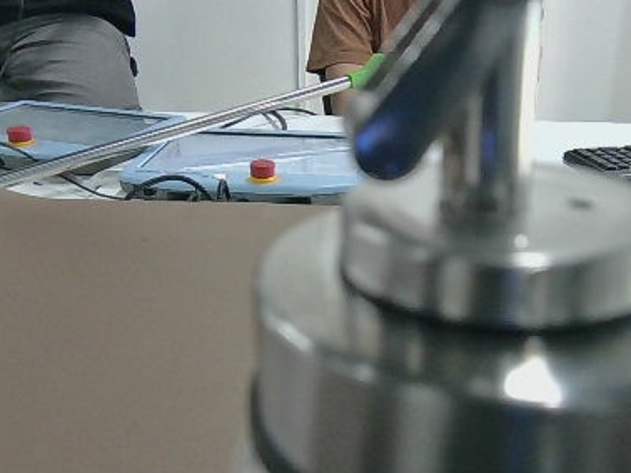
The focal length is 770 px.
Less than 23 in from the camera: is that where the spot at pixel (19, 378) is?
Yes.

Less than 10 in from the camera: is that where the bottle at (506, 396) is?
Yes.

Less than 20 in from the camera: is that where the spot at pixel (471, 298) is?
Yes.

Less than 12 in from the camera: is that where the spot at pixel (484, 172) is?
Yes.

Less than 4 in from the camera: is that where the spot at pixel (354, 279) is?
No.

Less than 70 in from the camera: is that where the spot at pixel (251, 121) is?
Yes.

